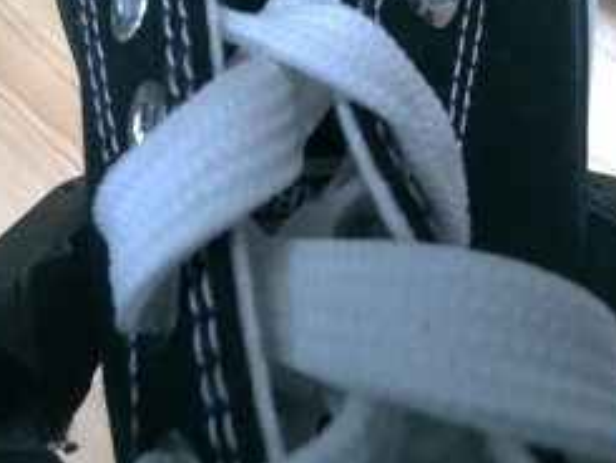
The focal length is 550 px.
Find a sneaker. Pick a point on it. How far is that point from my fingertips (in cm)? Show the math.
Where the fingertips would meet: at (341, 207), depth ≈ 11.2 cm
Sneaker: at (328, 16), depth ≈ 5.8 cm
Ahead = object depth - fingertip depth = 5.8 - 11.2 = -5.4 cm
Right of the fingertips ≈ -0.6 cm
Down from the fingertips ≈ -2.4 cm
Total distance = √(ahead² + right² + down²) = √((-5.4)² + (-0.6)² + (-2.4)²) = 5.9 cm
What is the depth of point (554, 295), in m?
0.05
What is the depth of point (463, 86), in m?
0.07
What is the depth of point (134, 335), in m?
0.06
